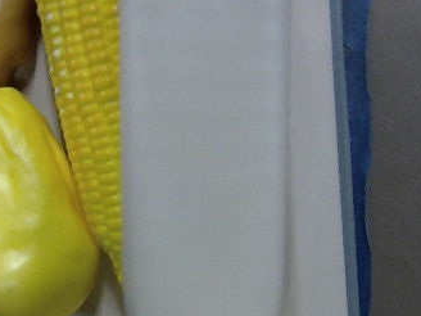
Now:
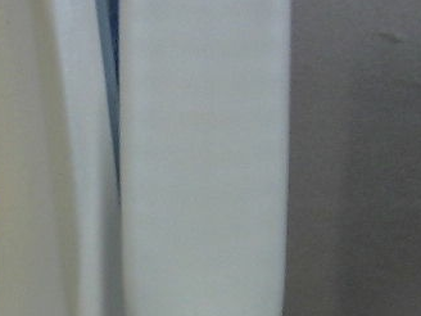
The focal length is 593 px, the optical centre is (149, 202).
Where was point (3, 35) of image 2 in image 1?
out of view
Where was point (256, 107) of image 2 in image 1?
moved
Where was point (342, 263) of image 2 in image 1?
out of view
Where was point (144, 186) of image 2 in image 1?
moved
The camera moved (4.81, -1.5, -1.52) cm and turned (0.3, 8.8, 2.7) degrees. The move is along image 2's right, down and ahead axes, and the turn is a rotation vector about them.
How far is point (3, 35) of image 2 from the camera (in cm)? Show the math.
Match in image 1: out of view, so can't triangulate
Depth by eye: about 25.1 cm
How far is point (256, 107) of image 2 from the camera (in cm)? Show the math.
Match in image 1: it moved, so can't triangulate
Depth by eye: about 13.3 cm
